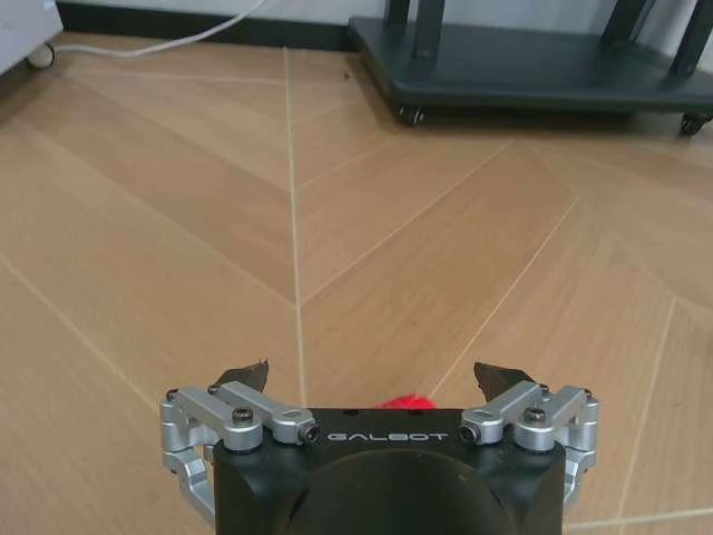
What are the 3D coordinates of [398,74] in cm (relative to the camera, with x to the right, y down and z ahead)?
(7.1, -30.0, 65.8)

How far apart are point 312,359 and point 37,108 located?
605 mm

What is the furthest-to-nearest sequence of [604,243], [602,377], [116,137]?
1. [116,137]
2. [604,243]
3. [602,377]

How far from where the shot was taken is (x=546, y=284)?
1.477ft

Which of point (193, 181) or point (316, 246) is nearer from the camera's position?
point (316, 246)

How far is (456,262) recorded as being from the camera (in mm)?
463

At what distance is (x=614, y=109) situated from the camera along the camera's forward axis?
2.345 ft

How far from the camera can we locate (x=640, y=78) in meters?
0.784

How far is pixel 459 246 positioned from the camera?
1.589 ft

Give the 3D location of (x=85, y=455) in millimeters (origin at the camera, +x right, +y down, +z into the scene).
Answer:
(-169, 117, 274)

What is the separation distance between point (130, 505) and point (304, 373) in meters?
0.139

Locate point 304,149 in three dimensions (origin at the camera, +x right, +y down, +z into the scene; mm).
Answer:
(-67, -174, 624)

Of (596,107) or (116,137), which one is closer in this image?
(116,137)

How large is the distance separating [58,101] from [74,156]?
190mm

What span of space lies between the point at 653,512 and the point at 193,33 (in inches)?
43.19

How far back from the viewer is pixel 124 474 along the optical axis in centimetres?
26.8

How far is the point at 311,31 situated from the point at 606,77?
24.38 inches

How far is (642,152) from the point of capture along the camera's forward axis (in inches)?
29.39

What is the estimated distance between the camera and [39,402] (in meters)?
0.296

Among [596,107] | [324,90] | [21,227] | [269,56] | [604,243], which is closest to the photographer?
[21,227]

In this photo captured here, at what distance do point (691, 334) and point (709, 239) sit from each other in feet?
0.707

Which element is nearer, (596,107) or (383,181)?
(383,181)

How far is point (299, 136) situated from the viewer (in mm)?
654
